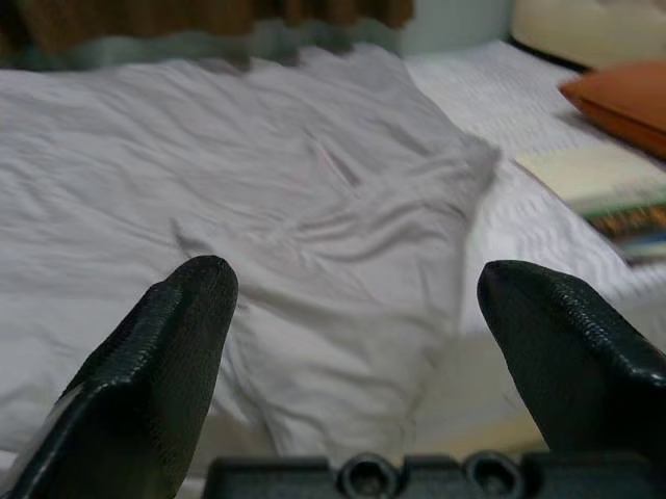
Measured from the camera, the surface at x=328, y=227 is 518 mm away.
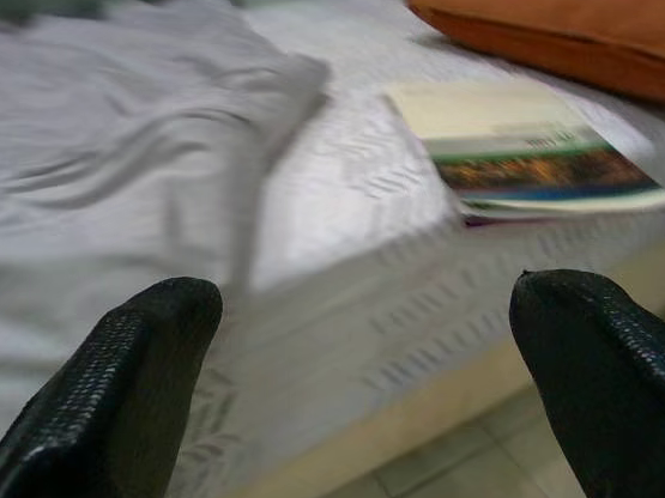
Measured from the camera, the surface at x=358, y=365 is 436 mm away.
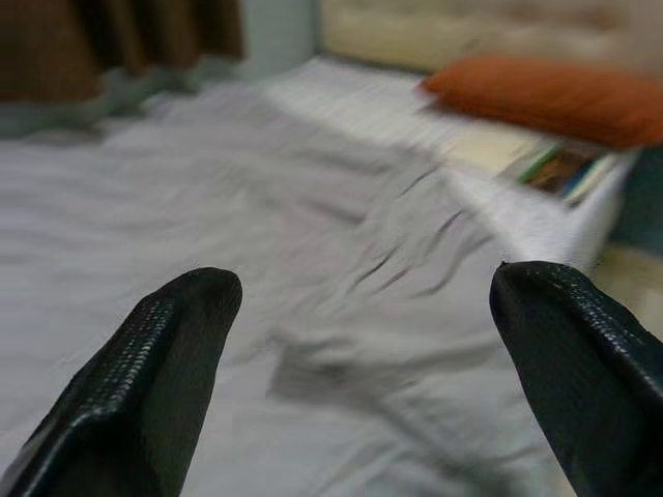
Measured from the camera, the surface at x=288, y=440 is 352 mm away.
